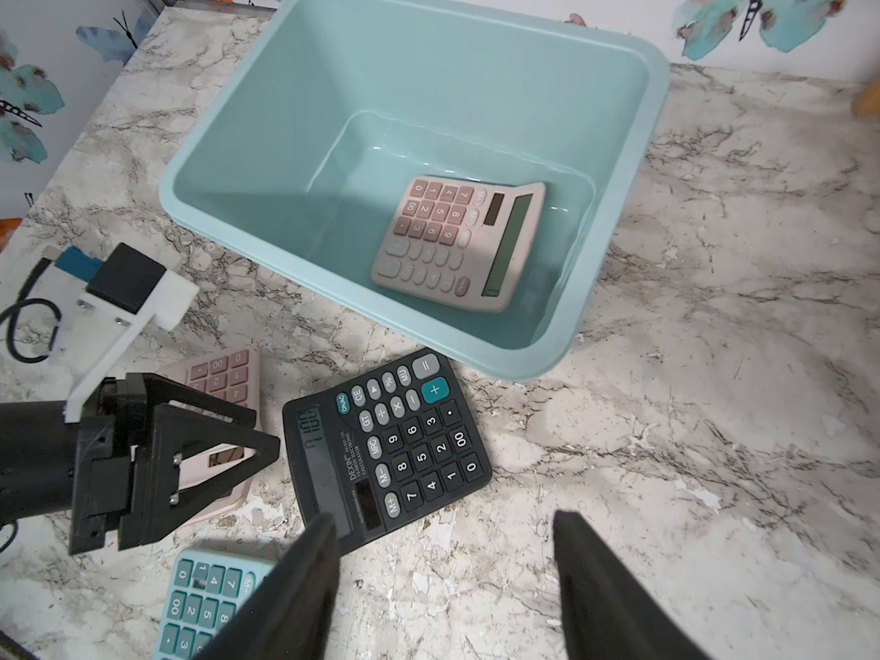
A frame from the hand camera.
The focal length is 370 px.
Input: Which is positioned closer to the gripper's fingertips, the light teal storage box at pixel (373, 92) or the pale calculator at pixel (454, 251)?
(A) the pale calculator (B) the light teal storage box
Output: (A) the pale calculator
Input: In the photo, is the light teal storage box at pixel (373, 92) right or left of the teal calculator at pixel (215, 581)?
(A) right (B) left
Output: (A) right
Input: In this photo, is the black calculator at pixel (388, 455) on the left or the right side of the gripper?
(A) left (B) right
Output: (A) left
